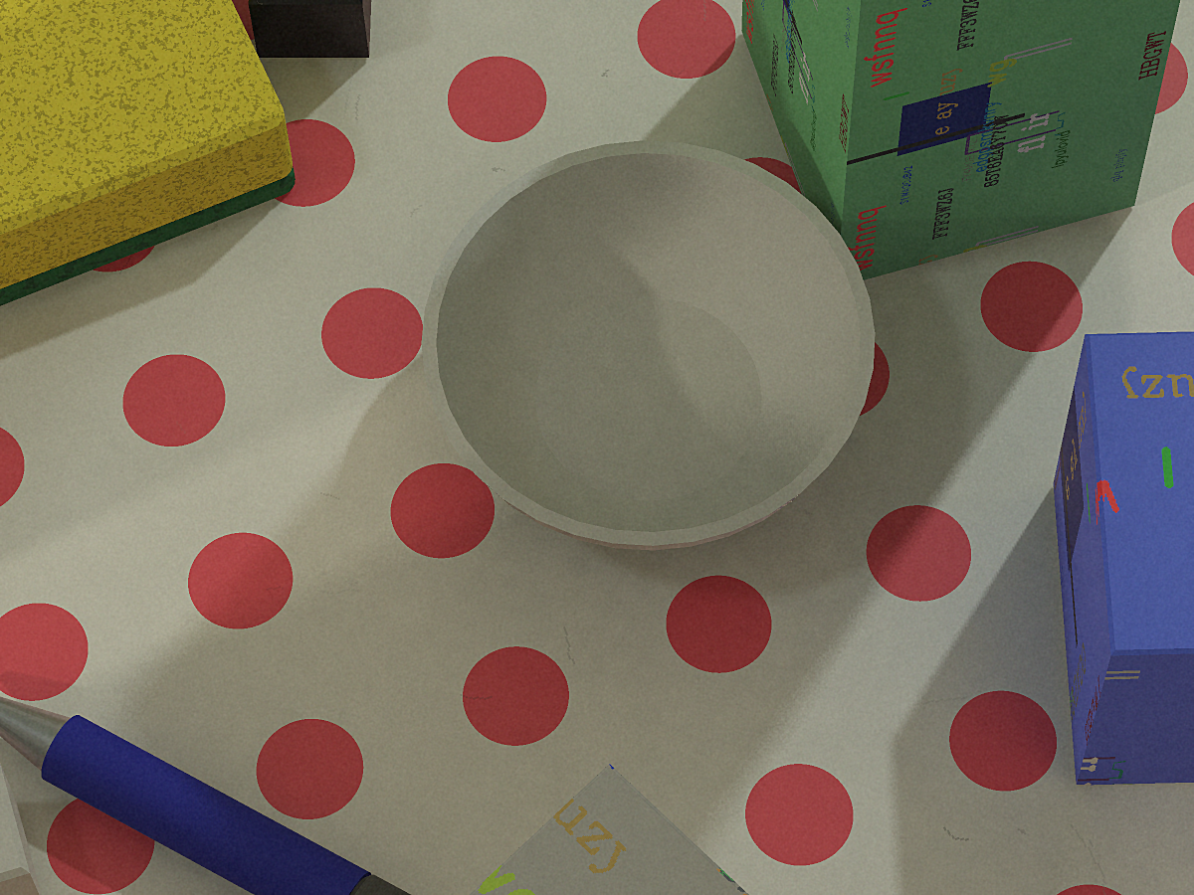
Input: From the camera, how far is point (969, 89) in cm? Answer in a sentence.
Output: It's 79.4 cm away.
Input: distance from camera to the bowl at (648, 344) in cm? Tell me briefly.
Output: Approximately 84.7 cm.
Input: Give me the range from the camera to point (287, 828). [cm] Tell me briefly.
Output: 79.4 cm, roughly.
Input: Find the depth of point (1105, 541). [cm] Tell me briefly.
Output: Roughly 75.3 cm from the viewpoint.
